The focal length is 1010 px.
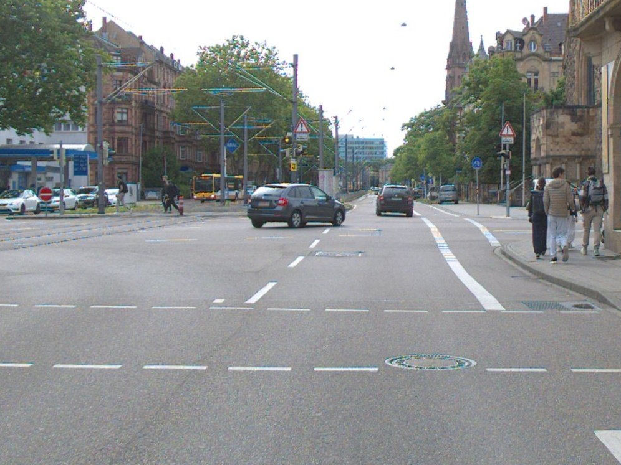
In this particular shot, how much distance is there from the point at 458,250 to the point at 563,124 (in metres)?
49.5

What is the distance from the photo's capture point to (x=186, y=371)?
8.08 metres

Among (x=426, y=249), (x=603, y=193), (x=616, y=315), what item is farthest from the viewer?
(x=426, y=249)

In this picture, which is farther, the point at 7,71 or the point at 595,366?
the point at 7,71

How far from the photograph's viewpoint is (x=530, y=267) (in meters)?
19.4

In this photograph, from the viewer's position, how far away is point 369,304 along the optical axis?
41.8 feet

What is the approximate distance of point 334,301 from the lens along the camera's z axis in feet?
43.1

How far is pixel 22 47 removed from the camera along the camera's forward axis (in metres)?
75.9

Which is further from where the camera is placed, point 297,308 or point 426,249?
point 426,249

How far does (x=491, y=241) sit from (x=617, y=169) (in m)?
6.88

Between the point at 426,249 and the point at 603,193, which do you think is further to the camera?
the point at 426,249

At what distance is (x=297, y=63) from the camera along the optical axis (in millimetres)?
50178

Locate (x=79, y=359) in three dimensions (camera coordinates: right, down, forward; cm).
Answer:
(-189, 99, 857)

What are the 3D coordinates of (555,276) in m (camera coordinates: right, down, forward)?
(4.16, 0.72, 16.86)

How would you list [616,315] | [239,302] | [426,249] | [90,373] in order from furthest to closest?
[426,249] > [239,302] > [616,315] > [90,373]

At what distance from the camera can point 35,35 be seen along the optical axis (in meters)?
73.0

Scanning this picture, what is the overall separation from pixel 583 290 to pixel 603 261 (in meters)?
4.18

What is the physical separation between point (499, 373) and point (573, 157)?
65694 mm

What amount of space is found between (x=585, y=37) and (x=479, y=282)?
8.37 metres

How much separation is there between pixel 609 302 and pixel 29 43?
215ft

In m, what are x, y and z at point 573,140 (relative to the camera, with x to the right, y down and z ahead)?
(18.81, -6.23, 70.52)

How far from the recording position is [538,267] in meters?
18.8

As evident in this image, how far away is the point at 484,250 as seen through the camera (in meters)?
24.1
